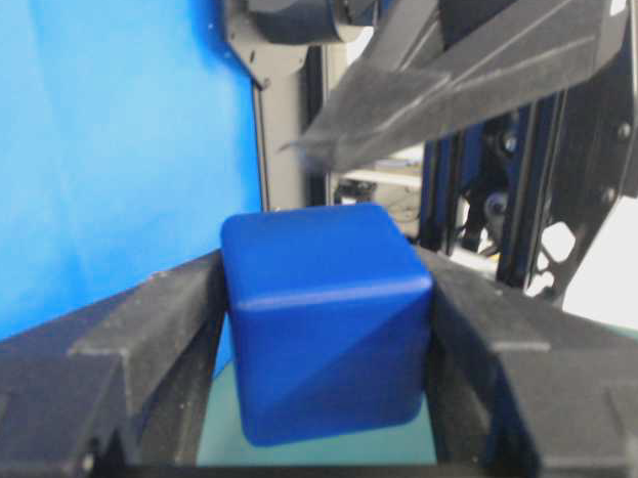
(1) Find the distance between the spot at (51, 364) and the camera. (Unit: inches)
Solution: 3.4 in.
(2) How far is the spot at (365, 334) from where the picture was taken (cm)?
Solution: 13.0 cm.
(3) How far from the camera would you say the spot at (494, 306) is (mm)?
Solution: The spot at (494, 306) sits about 113 mm away.
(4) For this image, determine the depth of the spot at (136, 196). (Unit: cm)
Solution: Around 49.8 cm.
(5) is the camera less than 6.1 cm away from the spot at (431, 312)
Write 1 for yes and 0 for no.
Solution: 0
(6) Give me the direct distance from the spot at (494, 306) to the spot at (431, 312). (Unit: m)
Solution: Roughly 0.019 m.
